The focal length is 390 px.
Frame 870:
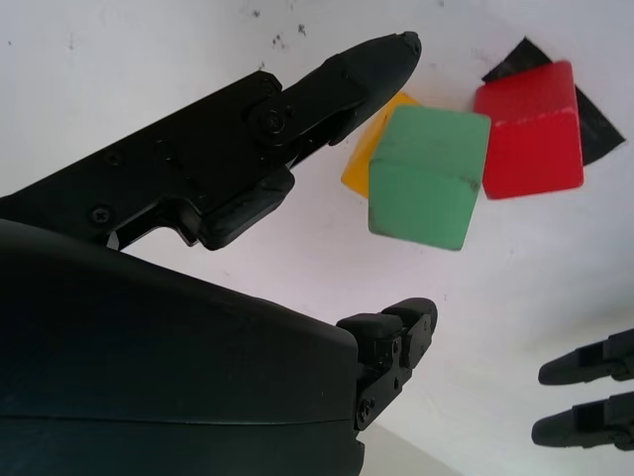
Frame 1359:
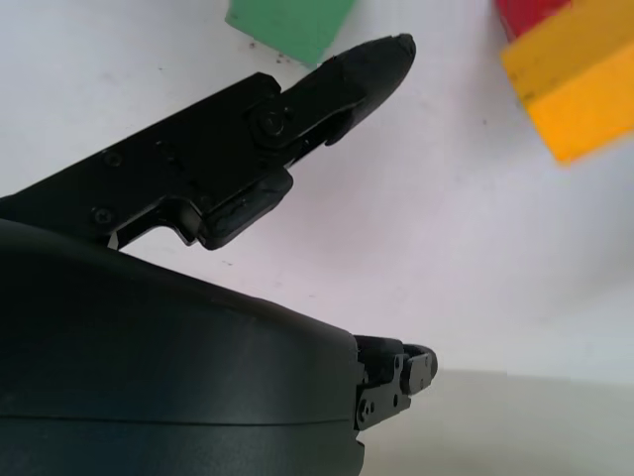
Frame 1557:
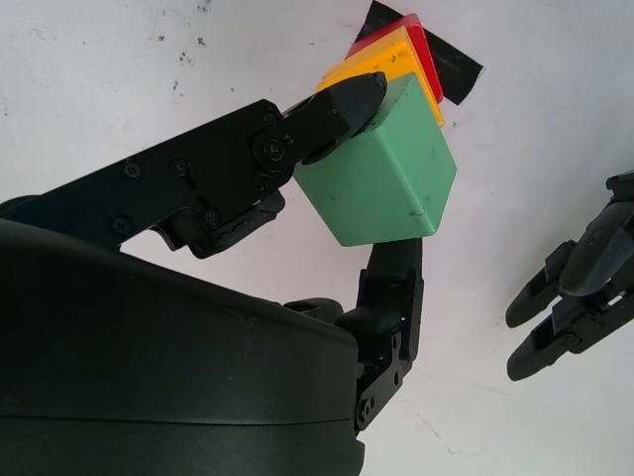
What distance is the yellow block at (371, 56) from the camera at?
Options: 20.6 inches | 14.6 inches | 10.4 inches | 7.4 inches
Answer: 7.4 inches
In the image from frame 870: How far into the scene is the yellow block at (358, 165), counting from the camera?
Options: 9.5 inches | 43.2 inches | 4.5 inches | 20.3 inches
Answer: 9.5 inches
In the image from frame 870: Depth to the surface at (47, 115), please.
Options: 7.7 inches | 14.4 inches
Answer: 14.4 inches
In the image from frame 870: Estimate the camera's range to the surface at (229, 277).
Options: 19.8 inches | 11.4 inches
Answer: 19.8 inches
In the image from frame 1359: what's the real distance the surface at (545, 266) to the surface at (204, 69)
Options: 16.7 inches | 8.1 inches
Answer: 16.7 inches
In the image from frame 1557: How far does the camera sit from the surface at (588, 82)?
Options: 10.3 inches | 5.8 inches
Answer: 10.3 inches
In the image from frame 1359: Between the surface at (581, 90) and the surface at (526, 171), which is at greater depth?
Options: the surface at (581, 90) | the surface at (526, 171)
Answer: the surface at (526, 171)
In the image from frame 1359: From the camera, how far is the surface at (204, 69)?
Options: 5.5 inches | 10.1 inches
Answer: 10.1 inches
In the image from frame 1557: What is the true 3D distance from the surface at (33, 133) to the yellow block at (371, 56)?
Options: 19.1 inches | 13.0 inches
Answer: 13.0 inches
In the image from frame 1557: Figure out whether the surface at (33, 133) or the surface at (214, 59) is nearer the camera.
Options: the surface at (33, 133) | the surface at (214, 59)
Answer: the surface at (214, 59)
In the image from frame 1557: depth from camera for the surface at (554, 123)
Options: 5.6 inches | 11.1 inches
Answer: 11.1 inches
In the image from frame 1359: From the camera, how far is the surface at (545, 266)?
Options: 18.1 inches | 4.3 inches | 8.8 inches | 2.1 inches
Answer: 18.1 inches
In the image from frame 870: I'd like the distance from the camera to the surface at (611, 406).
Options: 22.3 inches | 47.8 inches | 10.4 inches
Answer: 10.4 inches
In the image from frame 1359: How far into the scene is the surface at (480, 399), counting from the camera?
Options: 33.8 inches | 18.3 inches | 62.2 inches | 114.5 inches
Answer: 33.8 inches
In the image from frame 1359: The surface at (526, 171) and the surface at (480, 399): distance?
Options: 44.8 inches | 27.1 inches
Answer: 27.1 inches
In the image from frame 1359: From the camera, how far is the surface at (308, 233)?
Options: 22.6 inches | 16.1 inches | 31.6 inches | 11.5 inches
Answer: 16.1 inches
